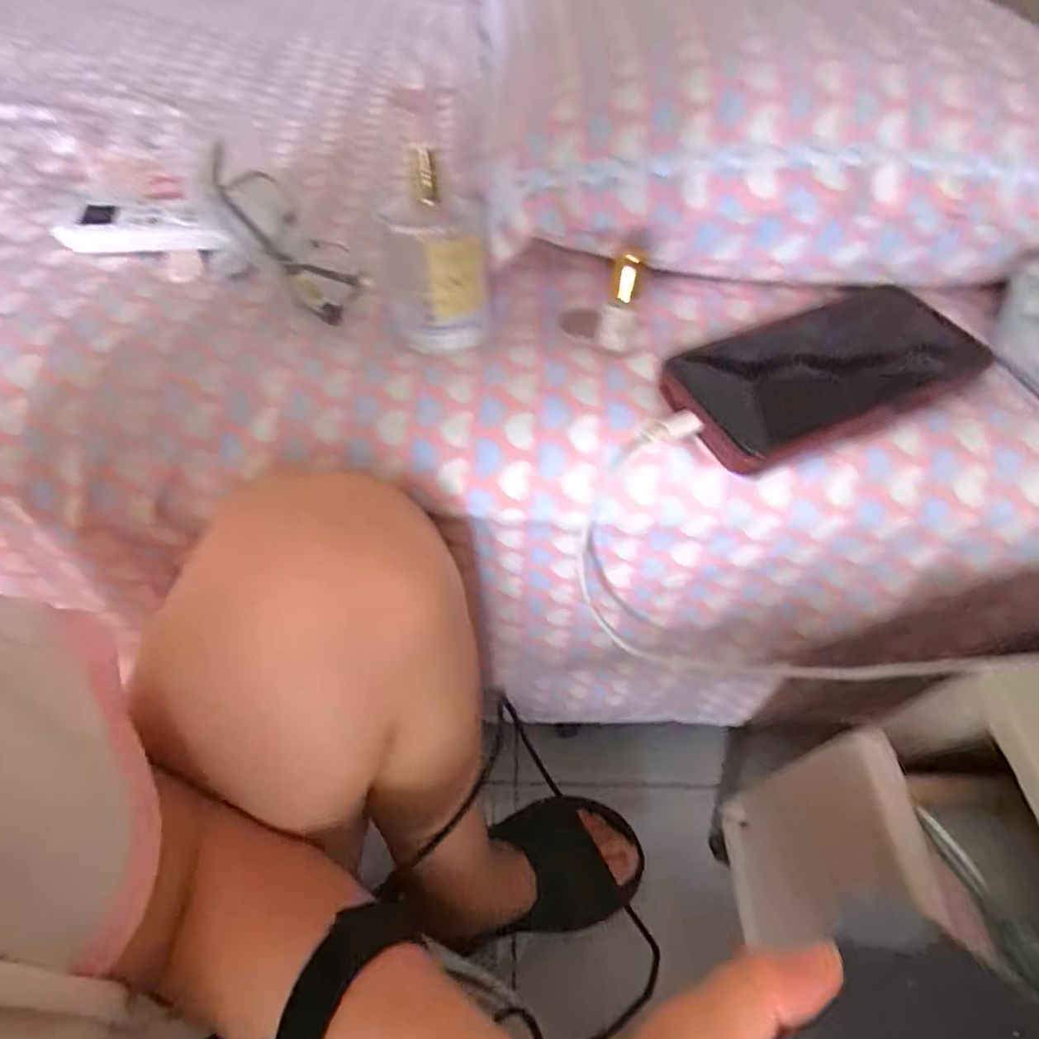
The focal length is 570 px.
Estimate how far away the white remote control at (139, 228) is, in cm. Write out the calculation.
Edge pixels: (49, 230), (224, 231)
True size across the line of sight ≈ 10.7 cm
Size in the image = √((224 − 49)² + (231 − 230)²) = 175 px
Depth = focal length × true size ÷ size in the image = 570 × 10.7 ÷ 175 = 34.9 cm
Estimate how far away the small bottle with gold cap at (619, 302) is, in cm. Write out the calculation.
Edge pixels: (627, 249), (613, 352)
True size across the line of sight ≈ 5.3 cm
Size in the image = √((627 − 613)² + (352 − 249)²) = 104 px
Depth = focal length × true size ÷ size in the image = 570 × 5.3 ÷ 104 = 29.0 cm
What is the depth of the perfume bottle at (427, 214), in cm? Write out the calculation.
Edge pixels: (418, 83), (432, 353)
True size across the line of sight ≈ 13.4 cm
Size in the image = √((432 − 418)² + (353 − 83)²) = 270 px
Depth = focal length × true size ÷ size in the image = 570 × 13.4 ÷ 270 = 28.3 cm
